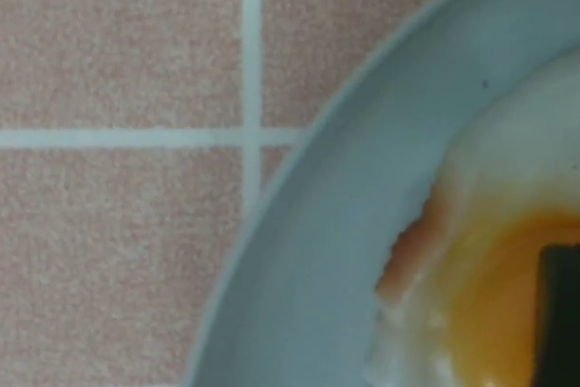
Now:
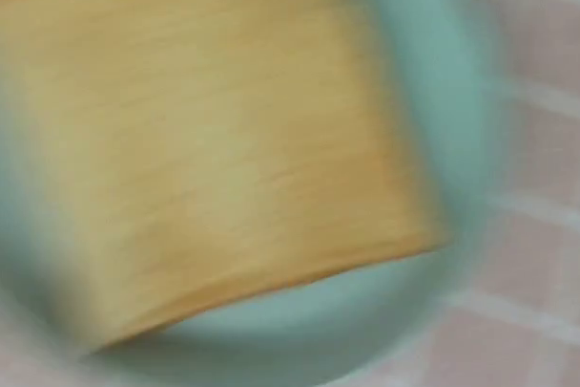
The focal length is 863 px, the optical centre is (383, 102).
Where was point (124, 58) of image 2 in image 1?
out of view
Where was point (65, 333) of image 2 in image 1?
out of view
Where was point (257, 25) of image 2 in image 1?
out of view
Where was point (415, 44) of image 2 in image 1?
out of view
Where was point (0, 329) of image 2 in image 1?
out of view
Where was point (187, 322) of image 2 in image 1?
out of view
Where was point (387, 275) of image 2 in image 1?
out of view
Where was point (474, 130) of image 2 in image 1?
out of view
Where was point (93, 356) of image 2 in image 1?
out of view
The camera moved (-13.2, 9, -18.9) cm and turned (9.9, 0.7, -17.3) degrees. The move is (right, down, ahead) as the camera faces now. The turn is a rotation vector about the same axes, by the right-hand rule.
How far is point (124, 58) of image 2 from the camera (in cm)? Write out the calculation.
Same point in image 1: out of view, so can't triangulate
Depth by eye ≈ 26.7 cm
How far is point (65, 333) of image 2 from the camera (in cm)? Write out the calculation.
Same point in image 1: out of view, so can't triangulate
Depth by eye ≈ 28.6 cm
